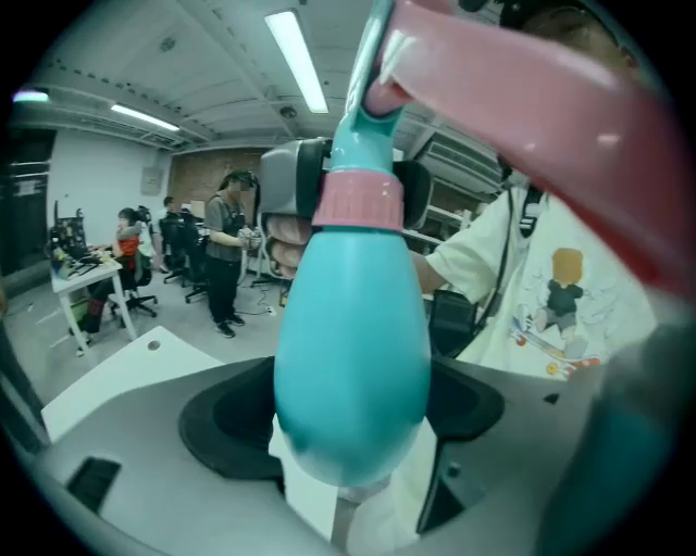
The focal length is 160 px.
Input: Compare the depth of the spot at column 201, row 273 and the spot at column 206, row 187. Which is farther?
1) the spot at column 201, row 273
2) the spot at column 206, row 187
Output: 2)
Input: Compute the depth of the spot at column 232, row 154 in camera coordinates.
1) 5.12 m
2) 2.69 m
Output: 2)
Input: Can you measure the spot at column 253, row 143 to the spot at column 207, row 317?
1) 3.32 m
2) 6.34 m
Output: 1)
Input: Measure the spot at column 232, row 154 to the spot at column 201, row 273, straight line.
1) 2.96 m
2) 1.70 m
Output: 1)
Input: is the spot at column 253, row 143 further away than 4.5 m from cam
1) Yes
2) No
Output: 2)
Input: The spot at column 207, row 317 — depth?
1) 3.24 m
2) 1.64 m
3) 12.64 m
4) 6.40 m
Output: 2)
